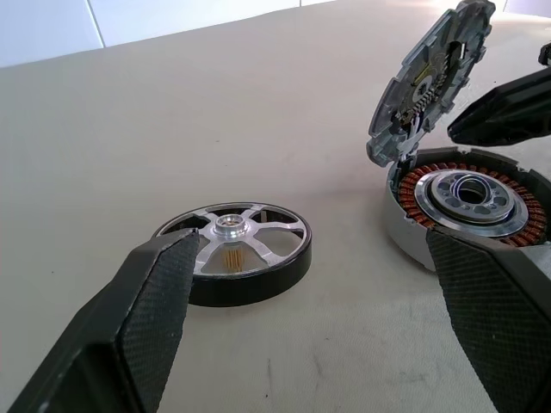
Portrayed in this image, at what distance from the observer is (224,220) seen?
7.08 inches

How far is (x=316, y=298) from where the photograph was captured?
179 millimetres

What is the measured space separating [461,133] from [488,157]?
0.039m

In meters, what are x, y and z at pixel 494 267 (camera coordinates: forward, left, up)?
(0.070, -0.046, -0.013)

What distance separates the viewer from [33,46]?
50.2 cm

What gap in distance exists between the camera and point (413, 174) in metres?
0.217

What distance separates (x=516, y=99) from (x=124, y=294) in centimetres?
20.1

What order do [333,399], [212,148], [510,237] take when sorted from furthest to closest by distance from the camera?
1. [212,148]
2. [510,237]
3. [333,399]

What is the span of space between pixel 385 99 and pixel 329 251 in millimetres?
91

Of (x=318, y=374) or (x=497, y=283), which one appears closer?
(x=497, y=283)

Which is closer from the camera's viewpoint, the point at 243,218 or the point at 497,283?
the point at 497,283

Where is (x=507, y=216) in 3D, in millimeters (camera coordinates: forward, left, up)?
(182, -126, -5)

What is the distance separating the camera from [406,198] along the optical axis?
0.661 ft

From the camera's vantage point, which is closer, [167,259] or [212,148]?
[167,259]

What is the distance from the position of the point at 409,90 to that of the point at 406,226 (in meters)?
0.072

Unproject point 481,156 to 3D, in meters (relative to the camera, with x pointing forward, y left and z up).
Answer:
(0.214, -0.131, 0.033)

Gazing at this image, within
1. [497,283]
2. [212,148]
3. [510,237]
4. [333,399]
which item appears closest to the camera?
[497,283]

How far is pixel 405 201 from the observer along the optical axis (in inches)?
7.88

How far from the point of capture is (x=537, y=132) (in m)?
0.175

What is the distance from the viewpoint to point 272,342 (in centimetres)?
16.1

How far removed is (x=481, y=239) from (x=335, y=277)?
11.3cm

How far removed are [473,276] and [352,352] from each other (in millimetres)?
95

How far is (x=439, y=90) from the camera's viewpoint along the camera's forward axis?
0.191 meters
